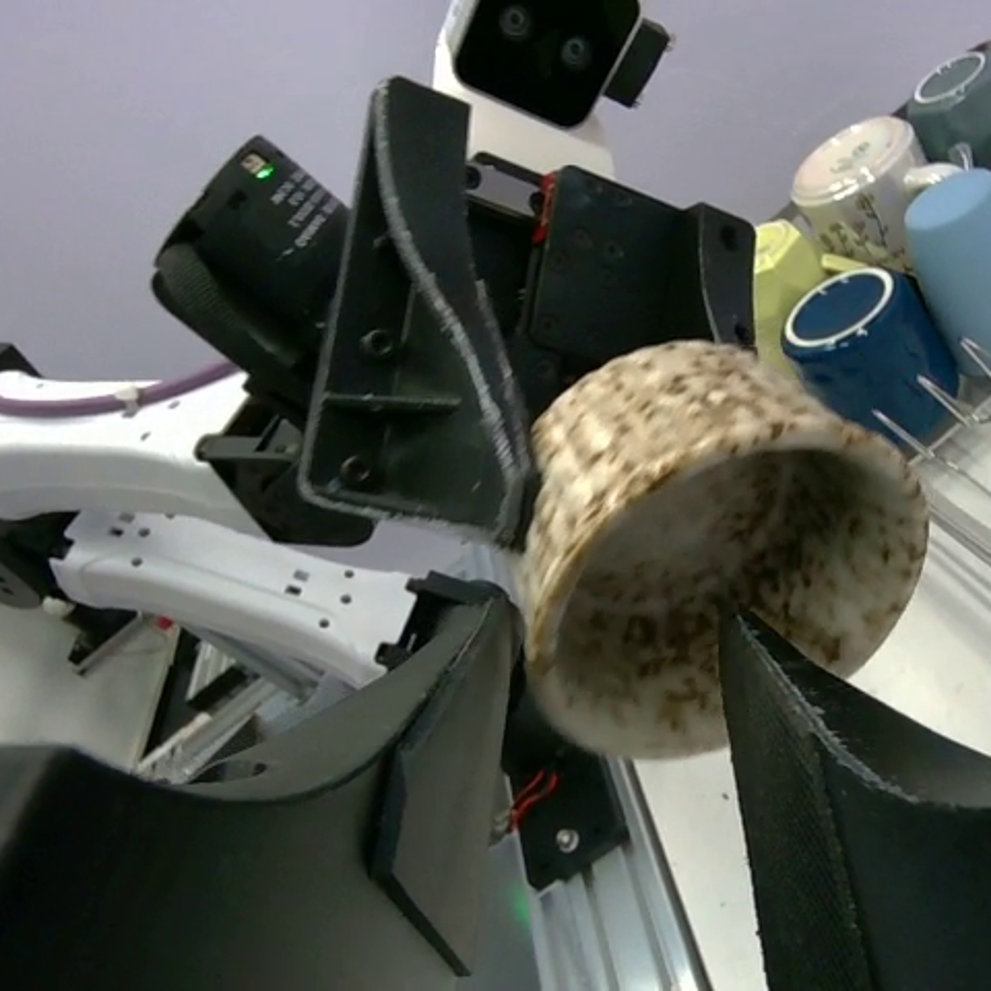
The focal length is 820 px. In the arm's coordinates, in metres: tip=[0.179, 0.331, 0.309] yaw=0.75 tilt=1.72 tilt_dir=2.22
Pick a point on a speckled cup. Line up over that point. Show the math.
Speckled cup: at (717, 455)
Spot straight below the gripper: (609, 606)
Gap right in the picture ≈ 0.037 m
Gap up in the picture ≈ -0.013 m (measured parallel to the ground, though from here the point appears above the landing spot)
Picture right, in the arm's axes = (cos(yaw), sin(yaw)) = (cos(0.75), sin(0.75)) = (0.732, 0.682)
Picture up, in the arm's axes = (-sin(yaw), cos(yaw)) = (-0.682, 0.732)
Move = gap right · picture right + gap up · picture up = 0.037 · (0.732, 0.682) + (-0.013) · (-0.682, 0.732) = (0.036, 0.016) m
Target = tip + move = (0.179, 0.331) + (0.036, 0.016) = (0.215, 0.347) m
Length of the move = √(0.036² + 0.016²) = 0.039 m
Already lined up (within 0.02 m)? 0.039 ≥ 0.02, so no
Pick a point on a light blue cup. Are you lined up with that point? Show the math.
Light blue cup: at (979, 257)
Spot straight below the gripper: (609, 606)
Gap right in the picture ≈ 0.126 m
Gap up in the picture ≈ 0.338 m
Picture right, in the arm's axes = (cos(yaw), sin(yaw)) = (cos(0.75), sin(0.75)) = (0.732, 0.682)
Picture up, in the arm's axes = (-sin(yaw), cos(yaw)) = (-0.682, 0.732)
Move = gap right · picture right + gap up · picture up = 0.126 · (0.732, 0.682) + 0.338 · (-0.682, 0.732) = (-0.138, 0.333) m
Target = tip + move = (0.179, 0.331) + (-0.138, 0.333) = (0.041, 0.664) m
Length of the move = √((-0.138)² + 0.333²) = 0.360 m
Lined up (within 0.02 m)? 0.360 ≥ 0.02, so no
